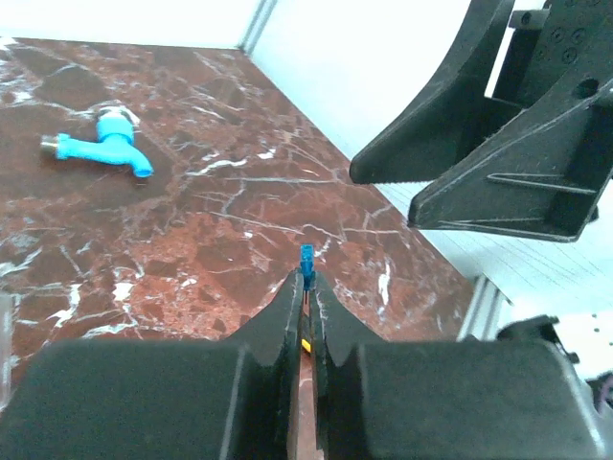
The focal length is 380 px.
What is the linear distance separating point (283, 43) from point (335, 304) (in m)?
0.79

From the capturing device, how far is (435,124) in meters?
0.20

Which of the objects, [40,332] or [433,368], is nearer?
[433,368]

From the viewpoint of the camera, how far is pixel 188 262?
408 mm

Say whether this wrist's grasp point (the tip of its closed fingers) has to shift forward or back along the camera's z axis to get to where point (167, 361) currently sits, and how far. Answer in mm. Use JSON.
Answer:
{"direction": "back", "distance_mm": 117}

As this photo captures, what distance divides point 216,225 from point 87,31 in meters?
0.37

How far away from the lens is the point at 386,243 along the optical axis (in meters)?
0.64

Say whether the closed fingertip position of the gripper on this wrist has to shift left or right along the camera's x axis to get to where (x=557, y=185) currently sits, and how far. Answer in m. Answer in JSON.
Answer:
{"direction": "right", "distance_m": 0.111}

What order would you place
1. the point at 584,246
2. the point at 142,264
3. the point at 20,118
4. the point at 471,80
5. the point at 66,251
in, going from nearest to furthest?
the point at 471,80, the point at 66,251, the point at 142,264, the point at 20,118, the point at 584,246

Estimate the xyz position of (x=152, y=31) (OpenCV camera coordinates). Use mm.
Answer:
(-264, -341, 633)

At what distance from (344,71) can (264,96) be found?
0.16 meters

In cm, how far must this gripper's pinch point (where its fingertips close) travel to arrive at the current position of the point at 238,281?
28.9

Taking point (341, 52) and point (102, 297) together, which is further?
point (341, 52)

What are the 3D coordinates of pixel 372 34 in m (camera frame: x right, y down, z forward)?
(0.119, -0.362, 0.687)

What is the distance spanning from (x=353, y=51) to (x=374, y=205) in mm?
299

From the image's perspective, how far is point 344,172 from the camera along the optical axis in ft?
2.35

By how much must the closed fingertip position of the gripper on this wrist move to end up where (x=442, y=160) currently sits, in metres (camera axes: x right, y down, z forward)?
(0.083, -0.058, 0.063)

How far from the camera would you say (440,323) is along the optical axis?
0.58 metres

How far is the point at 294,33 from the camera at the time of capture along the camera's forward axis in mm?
759

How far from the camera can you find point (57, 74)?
18.74 inches

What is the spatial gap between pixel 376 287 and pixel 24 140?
46.7cm

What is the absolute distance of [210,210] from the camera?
0.47 m

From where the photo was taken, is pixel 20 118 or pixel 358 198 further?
pixel 358 198

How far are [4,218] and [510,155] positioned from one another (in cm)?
40.0

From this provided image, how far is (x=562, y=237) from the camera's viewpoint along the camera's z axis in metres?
0.16

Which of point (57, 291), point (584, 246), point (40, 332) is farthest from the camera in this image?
point (584, 246)

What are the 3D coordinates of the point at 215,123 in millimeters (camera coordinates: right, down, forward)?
(-145, -171, 592)
